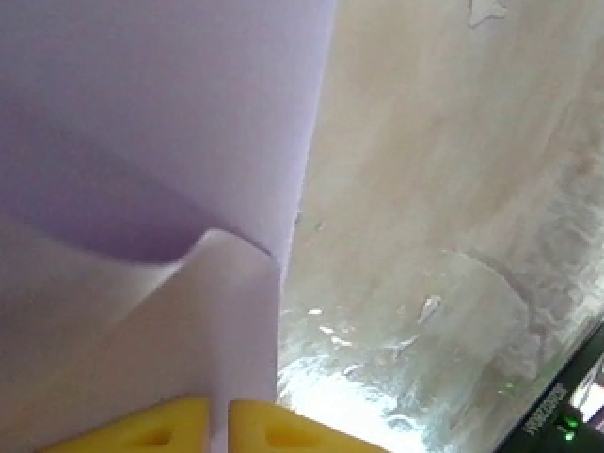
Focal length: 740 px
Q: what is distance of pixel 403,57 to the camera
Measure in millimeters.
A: ~104 mm
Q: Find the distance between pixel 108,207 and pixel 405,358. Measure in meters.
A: ~0.113 m
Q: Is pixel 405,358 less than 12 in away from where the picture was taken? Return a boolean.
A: True
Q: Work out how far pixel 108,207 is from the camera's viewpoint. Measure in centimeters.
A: ~7.0 cm
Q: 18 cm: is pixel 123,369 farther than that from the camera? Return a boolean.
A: False
